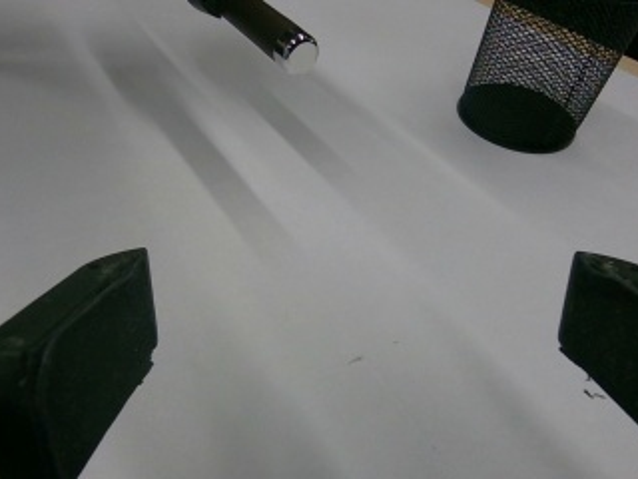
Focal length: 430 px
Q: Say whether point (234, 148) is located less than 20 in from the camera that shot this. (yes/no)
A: Yes
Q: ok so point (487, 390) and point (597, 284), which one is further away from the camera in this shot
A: point (487, 390)
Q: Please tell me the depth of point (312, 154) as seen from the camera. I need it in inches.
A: 10.5
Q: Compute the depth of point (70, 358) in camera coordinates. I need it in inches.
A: 2.4
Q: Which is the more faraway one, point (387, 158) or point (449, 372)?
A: point (387, 158)
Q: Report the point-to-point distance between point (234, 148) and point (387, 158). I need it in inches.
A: 3.7
